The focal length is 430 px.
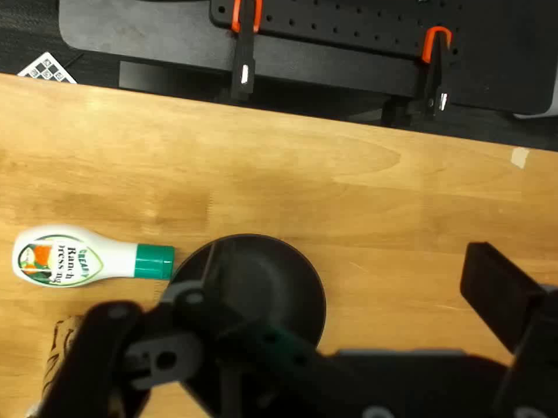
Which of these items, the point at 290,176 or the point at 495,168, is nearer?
the point at 290,176

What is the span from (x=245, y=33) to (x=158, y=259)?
0.842 ft

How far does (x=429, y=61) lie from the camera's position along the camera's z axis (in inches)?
20.01

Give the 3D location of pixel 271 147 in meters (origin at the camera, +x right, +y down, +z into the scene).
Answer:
(-0.008, -0.070, 0.480)

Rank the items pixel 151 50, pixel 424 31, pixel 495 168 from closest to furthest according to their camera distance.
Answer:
pixel 151 50 → pixel 424 31 → pixel 495 168

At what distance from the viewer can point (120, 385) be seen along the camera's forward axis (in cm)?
8.6

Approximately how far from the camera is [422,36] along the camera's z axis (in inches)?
20.07

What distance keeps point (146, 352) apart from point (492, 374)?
0.080 m

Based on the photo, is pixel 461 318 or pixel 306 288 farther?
pixel 461 318

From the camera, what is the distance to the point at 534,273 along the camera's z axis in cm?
58.7

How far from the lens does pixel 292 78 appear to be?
48.6 centimetres

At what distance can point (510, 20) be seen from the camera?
1.760 feet

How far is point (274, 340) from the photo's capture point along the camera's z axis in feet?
0.298

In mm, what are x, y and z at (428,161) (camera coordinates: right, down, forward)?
(183, -58, 530)

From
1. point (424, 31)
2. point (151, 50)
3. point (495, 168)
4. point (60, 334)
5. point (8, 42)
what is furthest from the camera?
point (8, 42)

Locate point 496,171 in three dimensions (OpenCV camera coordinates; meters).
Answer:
(0.278, -0.048, 0.555)

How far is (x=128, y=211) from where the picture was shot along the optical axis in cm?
45.0

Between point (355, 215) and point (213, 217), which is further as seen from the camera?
point (355, 215)

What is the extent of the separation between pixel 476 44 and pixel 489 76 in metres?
0.042

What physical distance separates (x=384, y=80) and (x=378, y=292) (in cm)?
25.8

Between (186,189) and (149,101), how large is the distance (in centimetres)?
10.0

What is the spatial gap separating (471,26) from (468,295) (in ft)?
1.552

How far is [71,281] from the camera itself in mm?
407
